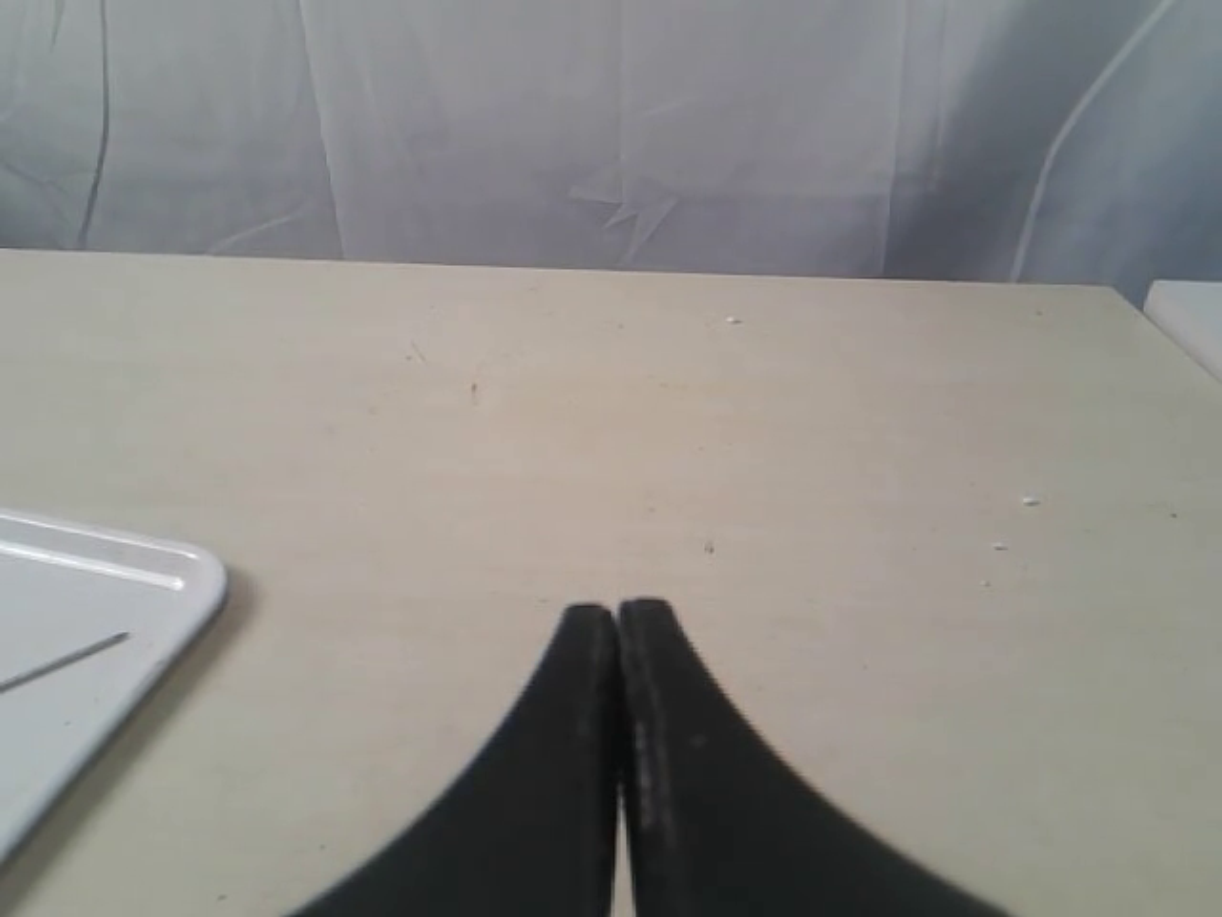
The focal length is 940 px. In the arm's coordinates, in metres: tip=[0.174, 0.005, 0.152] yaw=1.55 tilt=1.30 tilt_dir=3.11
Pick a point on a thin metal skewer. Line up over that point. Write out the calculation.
Thin metal skewer: pixel (104, 644)
Where the gripper would land: below the image
Gap right in the image ≈ -0.179 m
Gap up in the image ≈ 0.166 m
Image right, in the arm's axes = (cos(yaw), sin(yaw)) = (cos(1.55), sin(1.55)) = (0.021, 1.000)
Image up, in the arm's axes = (-sin(yaw), cos(yaw)) = (-1.000, 0.021)
Move = gap right × image right + gap up × image up = -0.179 × (0.021, 1.000) + 0.166 × (-1.000, 0.021) = (-0.170, -0.176) m
Target = tip + move = (0.174, 0.005) + (-0.170, -0.176) = (0.004, -0.171) m
Distance to move = √((-0.170)² + (-0.176)²) = 0.245 m
Already lined up (within 0.02 m)? 0.245 ≥ 0.02, so no
